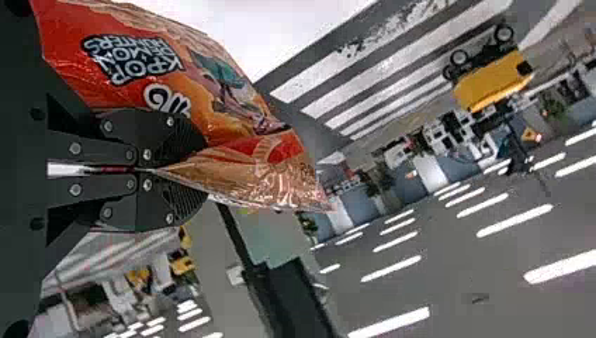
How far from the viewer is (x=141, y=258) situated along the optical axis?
8.015m

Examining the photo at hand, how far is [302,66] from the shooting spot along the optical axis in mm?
2266

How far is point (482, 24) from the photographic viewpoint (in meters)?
3.148

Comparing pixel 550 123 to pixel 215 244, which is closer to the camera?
pixel 215 244

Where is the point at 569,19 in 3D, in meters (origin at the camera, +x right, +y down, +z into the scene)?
(4.124, -2.295, 4.689)

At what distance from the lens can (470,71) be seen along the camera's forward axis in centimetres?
367.4

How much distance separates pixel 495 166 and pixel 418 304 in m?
10.566

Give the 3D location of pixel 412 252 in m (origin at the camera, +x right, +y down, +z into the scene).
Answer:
(2.304, 1.786, 6.393)

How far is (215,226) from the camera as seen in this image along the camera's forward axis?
7.804ft

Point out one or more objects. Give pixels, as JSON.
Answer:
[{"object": "snack bag", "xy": [232, 90]}]

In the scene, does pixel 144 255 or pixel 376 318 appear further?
pixel 144 255

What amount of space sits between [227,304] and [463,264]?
3.727 metres

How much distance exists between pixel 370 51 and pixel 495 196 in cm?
710.9

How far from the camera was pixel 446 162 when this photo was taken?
42.165 ft

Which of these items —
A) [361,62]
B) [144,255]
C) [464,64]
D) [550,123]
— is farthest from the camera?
[550,123]

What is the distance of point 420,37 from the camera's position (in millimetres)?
2727

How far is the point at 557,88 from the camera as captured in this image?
447.25 inches

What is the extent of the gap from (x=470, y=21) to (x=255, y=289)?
3.063 metres
